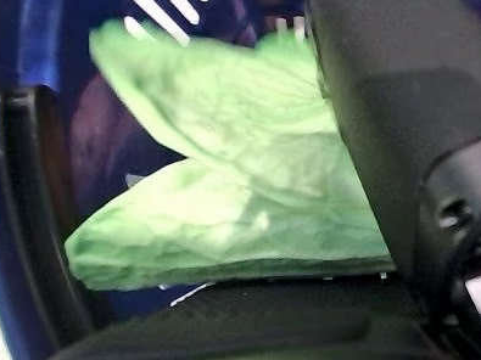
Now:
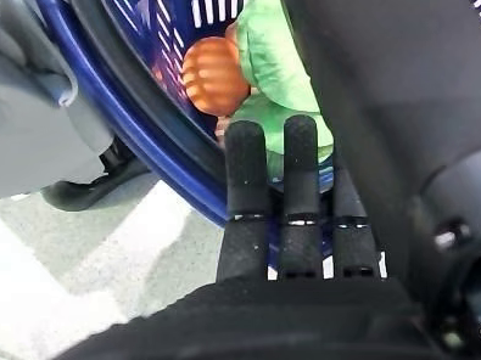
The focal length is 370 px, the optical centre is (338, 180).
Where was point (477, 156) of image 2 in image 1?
moved
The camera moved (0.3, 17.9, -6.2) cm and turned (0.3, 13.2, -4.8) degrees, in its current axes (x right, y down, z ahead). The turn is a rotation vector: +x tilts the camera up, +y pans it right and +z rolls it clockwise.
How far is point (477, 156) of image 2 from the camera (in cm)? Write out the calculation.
Match in image 1: it moved, so can't triangulate
Estimated depth: about 5.5 cm
